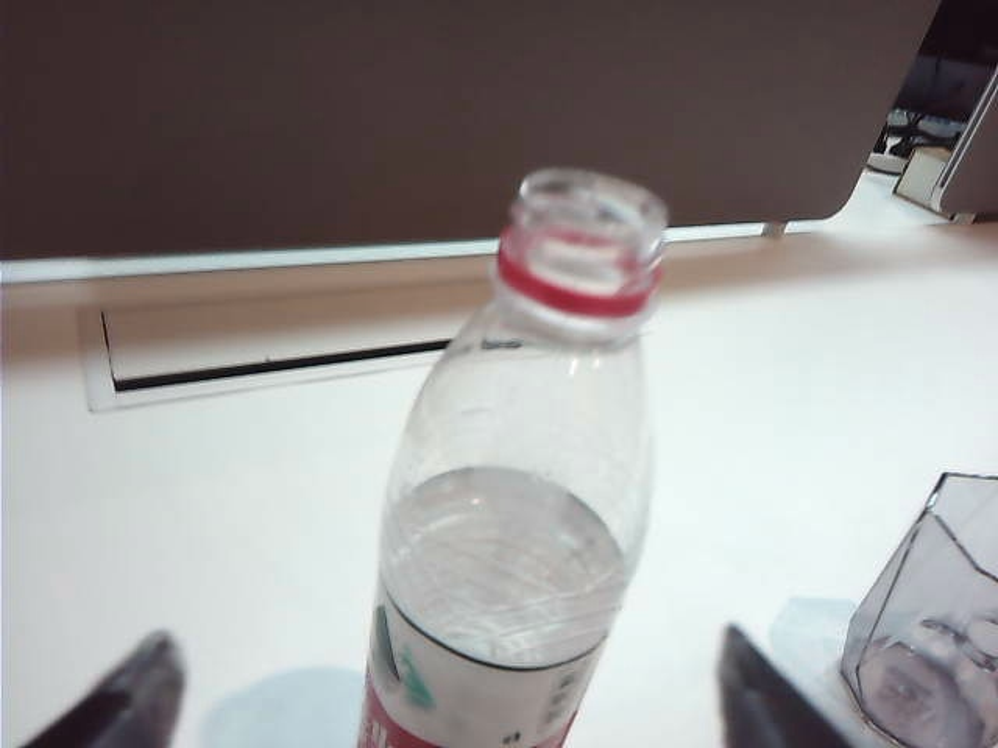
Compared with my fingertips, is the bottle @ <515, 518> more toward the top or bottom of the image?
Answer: Top.
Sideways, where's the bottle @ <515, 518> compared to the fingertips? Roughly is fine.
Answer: Right 0.01 m.
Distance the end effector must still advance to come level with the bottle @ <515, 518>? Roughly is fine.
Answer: 0.05 m.
